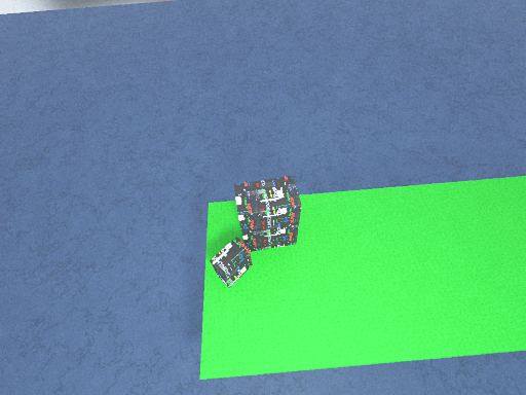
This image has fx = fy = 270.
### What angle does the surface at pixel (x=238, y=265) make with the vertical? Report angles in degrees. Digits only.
1

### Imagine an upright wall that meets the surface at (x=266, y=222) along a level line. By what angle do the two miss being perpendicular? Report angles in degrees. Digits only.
90

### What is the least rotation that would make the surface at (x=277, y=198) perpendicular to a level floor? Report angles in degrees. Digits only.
90

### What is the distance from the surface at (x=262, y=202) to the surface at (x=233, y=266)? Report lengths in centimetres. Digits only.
20

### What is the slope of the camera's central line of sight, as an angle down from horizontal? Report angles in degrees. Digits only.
55

